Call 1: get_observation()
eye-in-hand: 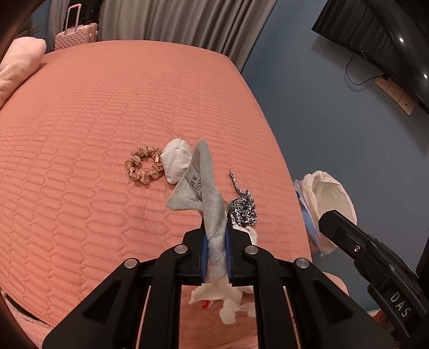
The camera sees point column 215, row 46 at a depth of 120 cm.
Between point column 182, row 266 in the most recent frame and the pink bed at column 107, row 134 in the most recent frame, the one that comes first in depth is point column 182, row 266 in the most recent frame.
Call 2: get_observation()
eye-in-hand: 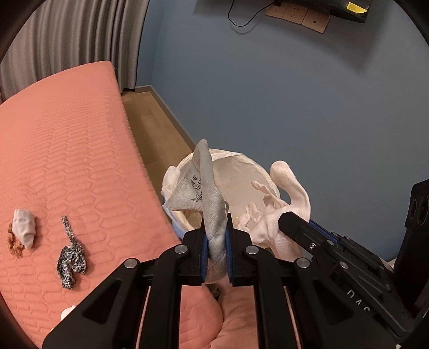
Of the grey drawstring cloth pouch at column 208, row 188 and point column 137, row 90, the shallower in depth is the grey drawstring cloth pouch at column 208, row 188.
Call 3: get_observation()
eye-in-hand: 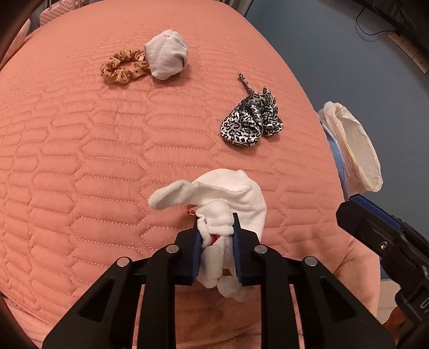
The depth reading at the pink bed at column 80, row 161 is 11 cm.
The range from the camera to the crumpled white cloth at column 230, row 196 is 12 cm.
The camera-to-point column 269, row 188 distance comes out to 16 cm.
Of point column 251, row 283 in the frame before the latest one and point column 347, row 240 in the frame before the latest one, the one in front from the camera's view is point column 251, row 283 in the frame before the latest one.
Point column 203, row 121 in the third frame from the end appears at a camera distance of 40 cm.
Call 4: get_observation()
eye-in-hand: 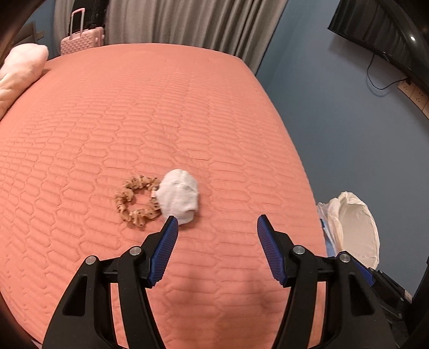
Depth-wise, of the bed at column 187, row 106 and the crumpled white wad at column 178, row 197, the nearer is the crumpled white wad.
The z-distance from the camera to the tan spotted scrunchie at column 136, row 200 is 21 cm.
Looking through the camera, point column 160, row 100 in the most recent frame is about 37 cm away.
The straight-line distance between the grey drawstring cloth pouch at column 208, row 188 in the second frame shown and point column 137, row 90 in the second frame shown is 176 cm.
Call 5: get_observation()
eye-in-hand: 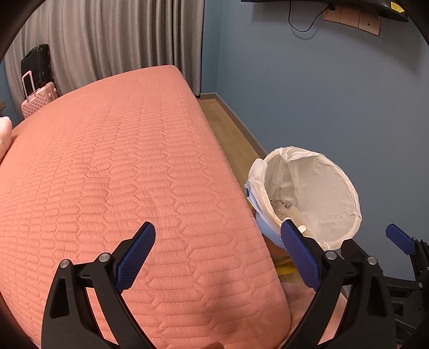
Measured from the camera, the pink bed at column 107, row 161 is 31 cm away.
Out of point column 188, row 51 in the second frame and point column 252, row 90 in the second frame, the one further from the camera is point column 188, row 51 in the second frame.
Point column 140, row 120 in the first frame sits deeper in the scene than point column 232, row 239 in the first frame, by 24 cm.
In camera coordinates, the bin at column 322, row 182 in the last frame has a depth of 37 cm.
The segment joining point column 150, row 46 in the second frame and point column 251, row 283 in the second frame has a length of 174 cm.
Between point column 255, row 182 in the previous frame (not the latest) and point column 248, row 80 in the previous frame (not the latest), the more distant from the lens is point column 248, row 80 in the previous frame (not the latest).
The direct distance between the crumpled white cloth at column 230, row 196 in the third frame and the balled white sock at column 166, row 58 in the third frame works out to 16 cm.
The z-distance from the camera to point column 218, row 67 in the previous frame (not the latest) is 65 cm.
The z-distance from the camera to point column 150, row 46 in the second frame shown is 109 cm.
